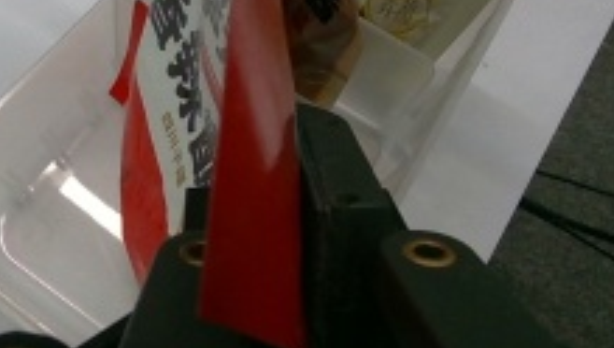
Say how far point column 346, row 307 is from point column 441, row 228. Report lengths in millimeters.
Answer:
approx. 218 millimeters
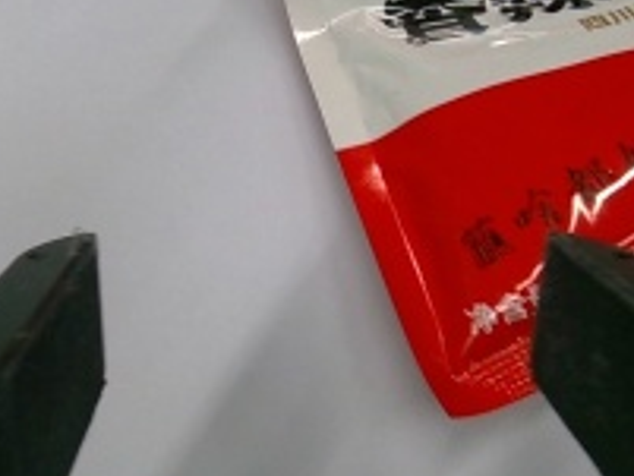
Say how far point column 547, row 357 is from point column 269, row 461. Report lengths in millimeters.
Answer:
approx. 65 millimeters
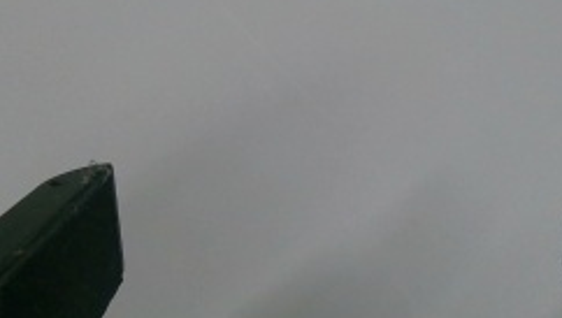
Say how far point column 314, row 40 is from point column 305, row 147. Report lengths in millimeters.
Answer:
approx. 53 millimeters
